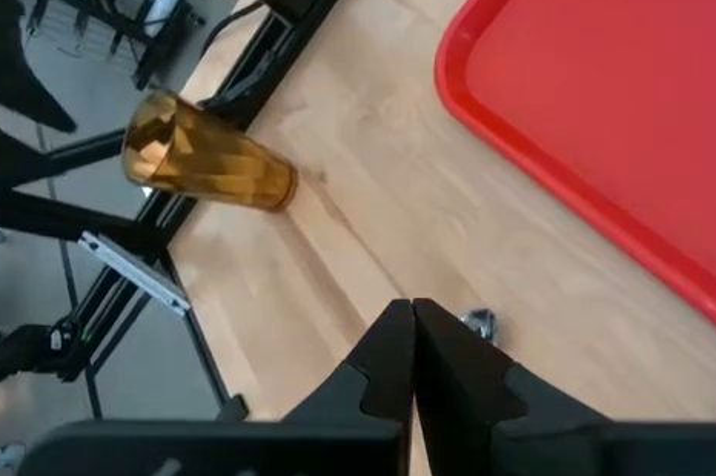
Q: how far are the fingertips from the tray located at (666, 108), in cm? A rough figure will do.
I estimate 31 centimeters.
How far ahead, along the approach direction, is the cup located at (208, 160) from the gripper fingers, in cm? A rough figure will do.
Still 35 centimeters.
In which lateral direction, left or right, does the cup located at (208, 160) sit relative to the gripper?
The answer is left.
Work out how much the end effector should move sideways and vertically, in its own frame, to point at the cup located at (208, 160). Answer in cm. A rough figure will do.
Go 15 centimeters left and 4 centimeters down.
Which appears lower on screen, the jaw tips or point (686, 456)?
In the picture, point (686, 456) appears lower than the jaw tips.
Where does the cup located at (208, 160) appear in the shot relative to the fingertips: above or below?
In the shot, the cup located at (208, 160) is above the fingertips.
